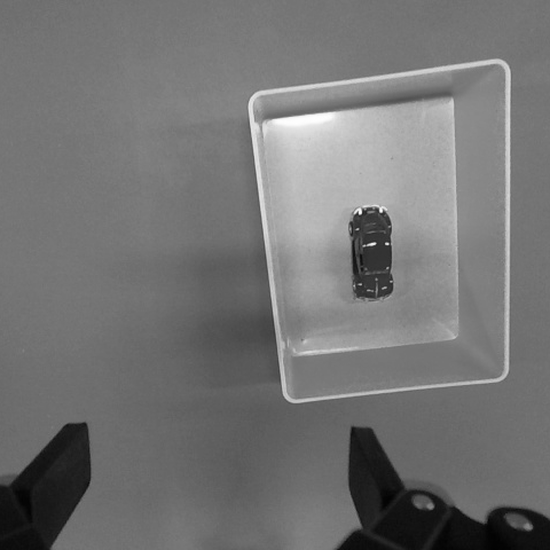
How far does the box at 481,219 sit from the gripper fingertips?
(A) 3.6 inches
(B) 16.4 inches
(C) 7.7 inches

B

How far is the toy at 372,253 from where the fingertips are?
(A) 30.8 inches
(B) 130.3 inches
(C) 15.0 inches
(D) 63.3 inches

C

